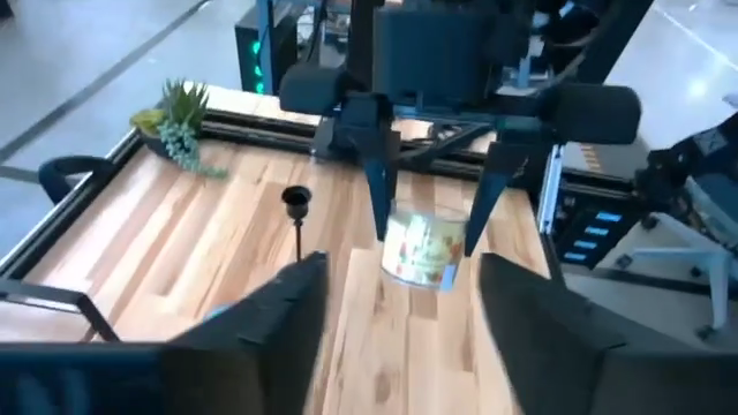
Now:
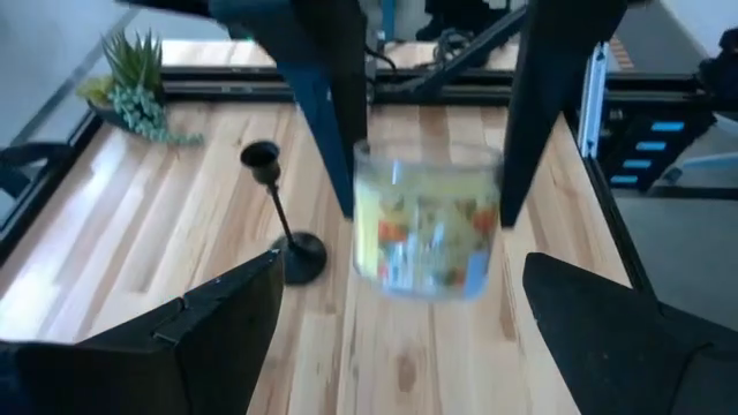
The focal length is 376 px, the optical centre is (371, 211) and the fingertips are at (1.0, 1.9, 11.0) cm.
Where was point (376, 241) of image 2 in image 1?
[398, 252]
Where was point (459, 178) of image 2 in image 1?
[445, 224]
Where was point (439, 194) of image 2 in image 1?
[434, 231]
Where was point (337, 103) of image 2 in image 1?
[387, 177]
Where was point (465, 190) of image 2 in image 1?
[448, 231]
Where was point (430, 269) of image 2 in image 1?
[425, 271]
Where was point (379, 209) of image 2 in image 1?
[402, 235]
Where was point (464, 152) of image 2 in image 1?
[450, 212]
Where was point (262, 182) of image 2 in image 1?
[292, 217]
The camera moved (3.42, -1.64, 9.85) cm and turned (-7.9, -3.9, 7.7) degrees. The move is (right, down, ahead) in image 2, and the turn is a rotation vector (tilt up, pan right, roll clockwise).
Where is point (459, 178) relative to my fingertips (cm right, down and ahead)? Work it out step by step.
Match in image 1: (445, 224)
Lens distortion: small, but the parallax is too slight for a reliable depth
Estimated depth ≈ 10.5 cm
Right of the camera = (x − centre x) × depth / focal length = (459 − 371) × 10.5 / 376 = 2.5 cm
Down from the camera = (y − centre y) × depth / focal length = (178 − 211) × 10.5 / 376 = -0.9 cm
Offset = (right, down, depth) − fingertips = (2.5, -0.9, 10.5) − (1.0, 1.9, 11.0) = (1.5, -2.8, -0.5) cm
If I closed now, would that point be between the fingertips? no
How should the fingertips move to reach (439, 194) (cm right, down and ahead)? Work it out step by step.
Match in image 1: (434, 231)
Lens distortion: small, but the parallax is too slight for a reliable depth
Estimated depth ≈ 10.6 cm
Right of the camera = (x − centre x) × depth / focal length = (439 − 371) × 10.6 / 376 = 1.9 cm
Down from the camera = (y − centre y) × depth / focal length = (194 − 211) × 10.6 / 376 = -0.5 cm
Offset = (right, down, depth) − fingertips = (1.9, -0.5, 10.6) − (1.0, 1.9, 11.0) = (0.9, -2.4, -0.4) cm
If I closed now, would that point be between the fingertips? no
